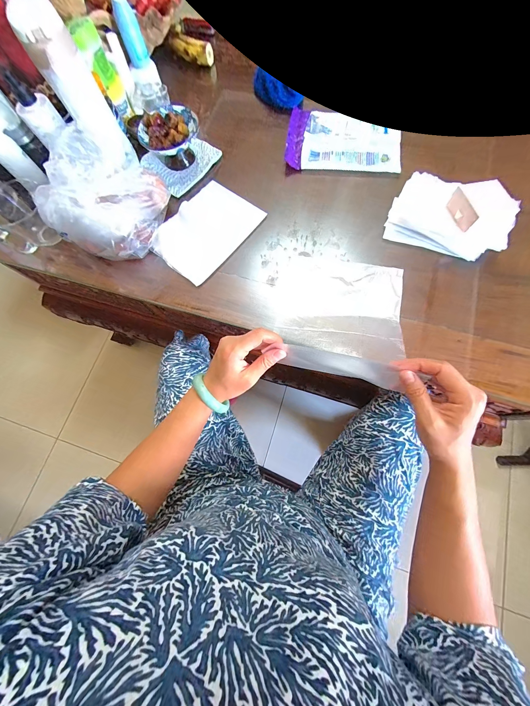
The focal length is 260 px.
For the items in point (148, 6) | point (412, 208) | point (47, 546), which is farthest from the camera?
point (148, 6)

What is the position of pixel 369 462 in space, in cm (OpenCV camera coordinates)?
(17.9, 18.8, 43.9)

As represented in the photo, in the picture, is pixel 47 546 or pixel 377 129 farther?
pixel 377 129

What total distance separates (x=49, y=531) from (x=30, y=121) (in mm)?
591

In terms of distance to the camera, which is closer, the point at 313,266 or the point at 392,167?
the point at 313,266

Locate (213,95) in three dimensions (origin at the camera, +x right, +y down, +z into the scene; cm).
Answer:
(-15.0, -74.6, 74.1)

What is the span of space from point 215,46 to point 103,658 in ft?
3.75

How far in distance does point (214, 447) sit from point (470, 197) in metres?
0.63

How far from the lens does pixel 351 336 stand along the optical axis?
39.7 centimetres

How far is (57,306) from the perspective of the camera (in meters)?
0.75

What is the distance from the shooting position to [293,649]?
18.0cm

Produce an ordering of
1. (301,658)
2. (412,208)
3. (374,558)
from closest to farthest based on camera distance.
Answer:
(301,658), (374,558), (412,208)

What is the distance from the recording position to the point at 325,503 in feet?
1.51

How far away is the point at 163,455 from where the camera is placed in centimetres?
34.6

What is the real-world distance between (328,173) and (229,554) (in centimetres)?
65.9

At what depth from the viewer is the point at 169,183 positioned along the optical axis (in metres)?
0.53

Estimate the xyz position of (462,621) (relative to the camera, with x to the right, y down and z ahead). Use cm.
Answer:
(20.7, 28.2, 26.9)

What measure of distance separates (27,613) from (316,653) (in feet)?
0.62

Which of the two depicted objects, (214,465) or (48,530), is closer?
(48,530)

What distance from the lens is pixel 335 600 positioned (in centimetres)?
22.6

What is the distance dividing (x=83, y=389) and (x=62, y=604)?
43.31 inches

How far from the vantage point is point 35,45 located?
0.34m

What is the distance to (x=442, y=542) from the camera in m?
0.30
